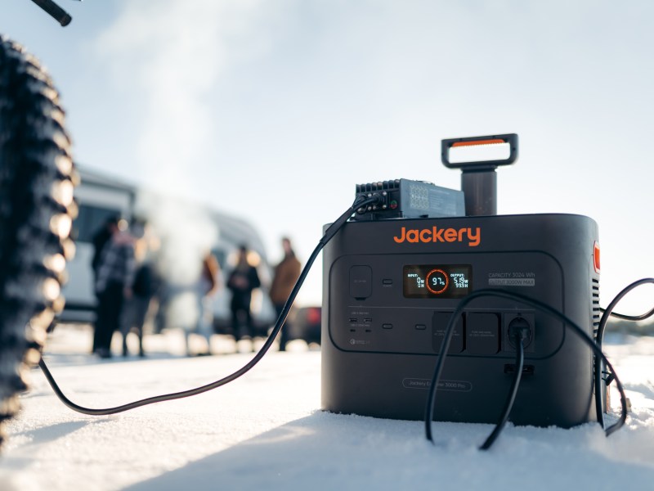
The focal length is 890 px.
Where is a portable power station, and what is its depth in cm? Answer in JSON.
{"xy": [424, 295], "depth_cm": 146.8}
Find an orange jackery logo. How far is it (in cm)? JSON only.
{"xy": [441, 235], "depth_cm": 146.5}
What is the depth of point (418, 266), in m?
1.476
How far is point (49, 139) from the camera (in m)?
1.188
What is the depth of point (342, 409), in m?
1.506
